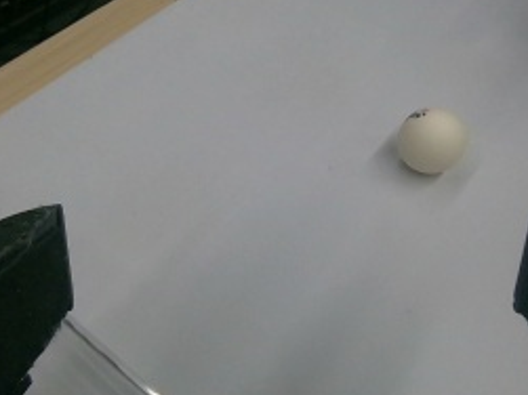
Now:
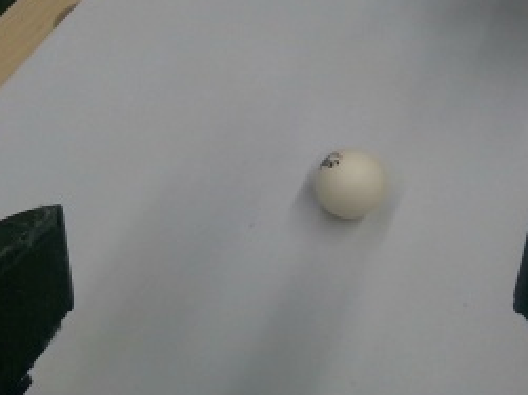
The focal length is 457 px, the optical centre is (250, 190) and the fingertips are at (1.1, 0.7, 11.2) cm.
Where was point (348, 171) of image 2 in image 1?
[432, 125]
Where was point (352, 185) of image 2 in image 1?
[435, 137]
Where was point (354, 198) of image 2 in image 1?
[435, 149]
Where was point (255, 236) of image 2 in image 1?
[332, 177]
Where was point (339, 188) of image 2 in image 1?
[423, 136]
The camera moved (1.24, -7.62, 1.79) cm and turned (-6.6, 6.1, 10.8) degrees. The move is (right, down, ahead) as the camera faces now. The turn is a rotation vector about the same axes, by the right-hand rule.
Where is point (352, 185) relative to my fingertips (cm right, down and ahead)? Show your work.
In image 1: (435, 137)
Lens distortion: small
With the camera's turn undone = (435, 137) rotated by (6.6, -6.1, -10.8) degrees = (367, 57)
Shift in y = 57 - 185 = -128 px
Pixels from centre = 57 - 190 = -133 px
Depth = (focal length × move down - pixels from centre × move ahead) / shift = (457 × (-7.62) - (-133) × 1.79) / (-128) = (-3482.34 - (-238.07)) / (-128) = -3244.27 / (-128) = 25.3 cm
Right of the camera = (x - centre x) × depth / focal length = (352 - 250) × 25.3 / 457 = 5.6 cm
Down from the camera = (y - centre y) × depth / focal length = (185 - 190) × 25.3 / 457 = -0.3 cm
From the fingertips = (right, down, depth) - fingertips = (5.6, -0.3, 25.3) - (1.1, 0.7, 11.2) = (4.5, -1.0, 14.1) cm
Between the fingers? no
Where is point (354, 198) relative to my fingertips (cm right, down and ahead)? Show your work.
In image 1: (435, 149)
Lens distortion: small
With the camera's turn undone = (435, 149) rotated by (6.6, -6.1, -10.8) degrees = (368, 69)
Shift in y = 69 - 198 = -129 px
Pixels from centre = 69 - 190 = -121 px
Depth = (focal length × move down - pixels from centre × move ahead) / shift = (457 × (-7.62) - (-121) × 1.79) / (-129) = (-3482.34 - (-216.59)) / (-129) = -3265.75 / (-129) = 25.3 cm
Right of the camera = (x - centre x) × depth / focal length = (354 - 250) × 25.3 / 457 = 5.8 cm
Down from the camera = (y - centre y) × depth / focal length = (198 - 190) × 25.3 / 457 = 0.4 cm
From the fingertips = (right, down, depth) - fingertips = (5.8, 0.4, 25.3) - (1.1, 0.7, 11.2) = (4.7, -0.3, 14.1) cm
Between the fingers? no
